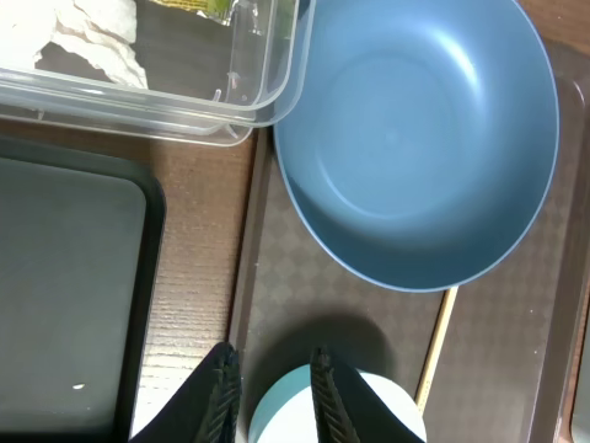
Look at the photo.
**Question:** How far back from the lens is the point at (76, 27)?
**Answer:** 19.4 centimetres

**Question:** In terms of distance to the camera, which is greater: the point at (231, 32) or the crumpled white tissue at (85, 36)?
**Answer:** the point at (231, 32)

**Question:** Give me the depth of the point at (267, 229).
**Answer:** 26.4 centimetres

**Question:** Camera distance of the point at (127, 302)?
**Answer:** 23.6 centimetres

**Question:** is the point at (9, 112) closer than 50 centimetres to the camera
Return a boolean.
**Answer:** true

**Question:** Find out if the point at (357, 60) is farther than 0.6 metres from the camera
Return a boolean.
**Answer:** false

